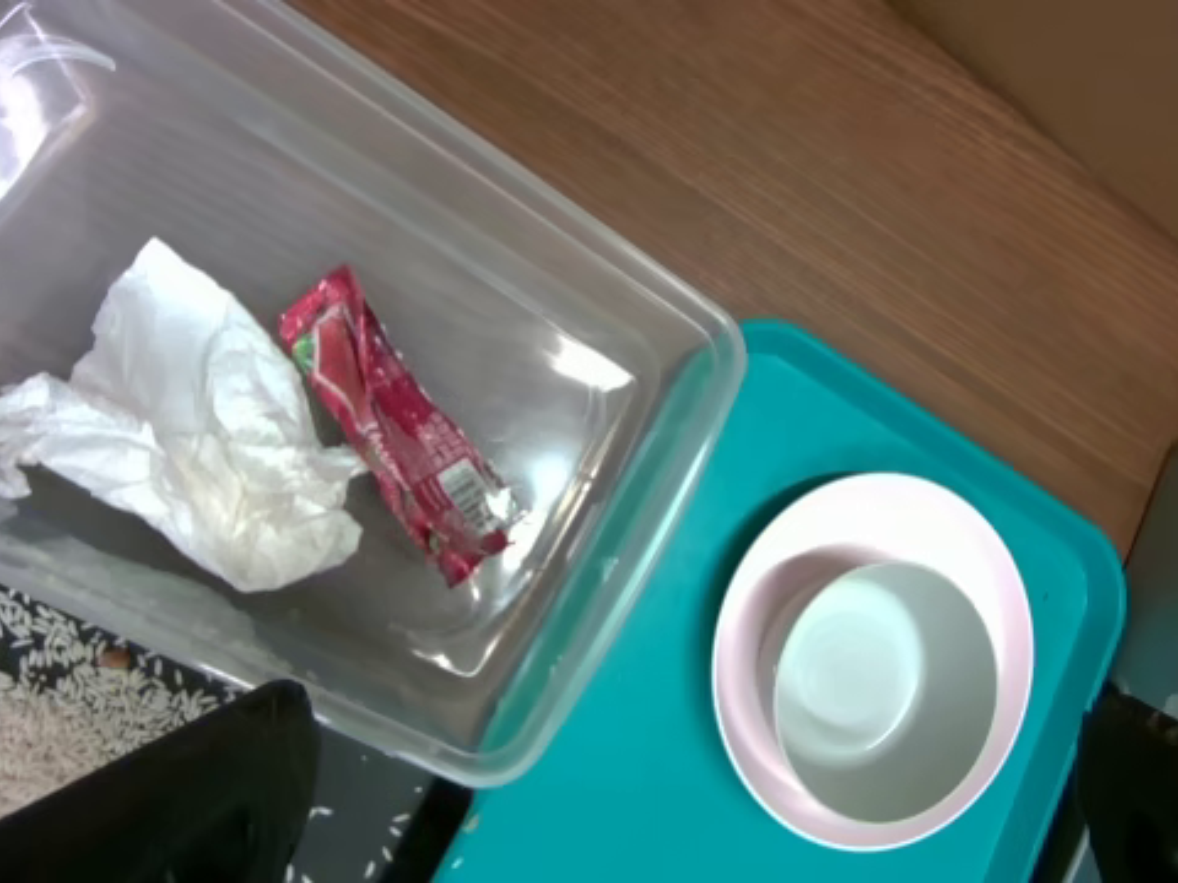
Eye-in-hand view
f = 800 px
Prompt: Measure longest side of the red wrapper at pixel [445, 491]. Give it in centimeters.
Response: 12.9 cm

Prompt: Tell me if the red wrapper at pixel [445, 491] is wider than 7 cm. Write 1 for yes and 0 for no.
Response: 0

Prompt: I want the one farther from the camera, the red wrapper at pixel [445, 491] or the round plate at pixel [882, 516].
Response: The round plate

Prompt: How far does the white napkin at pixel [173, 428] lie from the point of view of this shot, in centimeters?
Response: 28.5 cm

